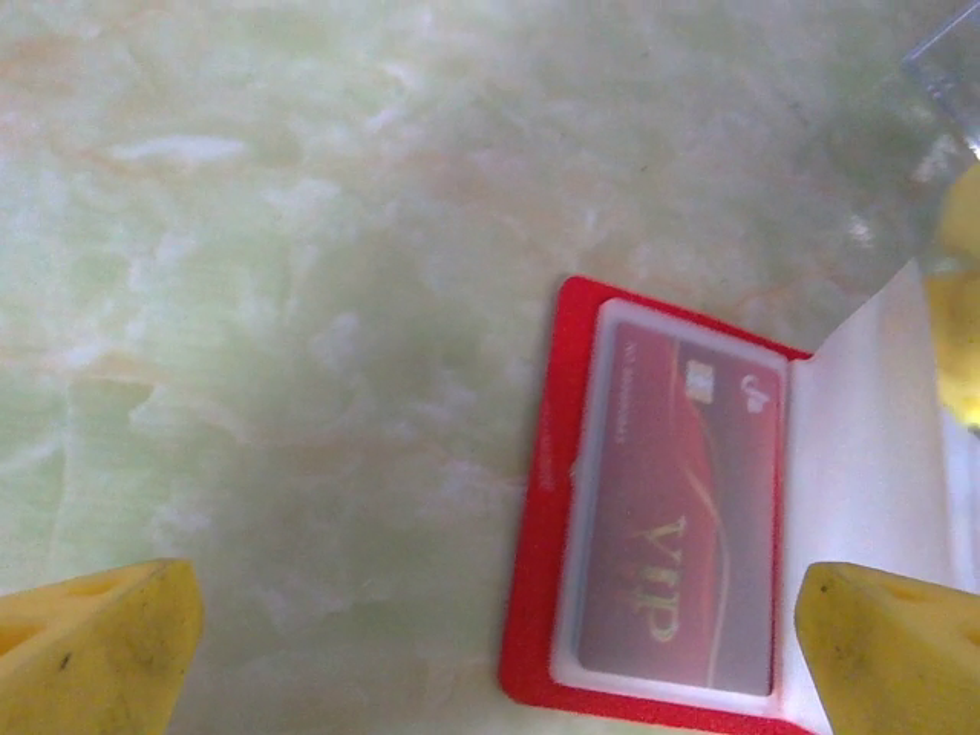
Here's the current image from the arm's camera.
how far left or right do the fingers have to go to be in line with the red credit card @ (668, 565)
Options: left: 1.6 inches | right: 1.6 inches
right: 1.6 inches
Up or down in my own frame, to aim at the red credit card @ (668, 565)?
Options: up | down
down
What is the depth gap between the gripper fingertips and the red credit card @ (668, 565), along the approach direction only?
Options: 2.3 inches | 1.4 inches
1.4 inches
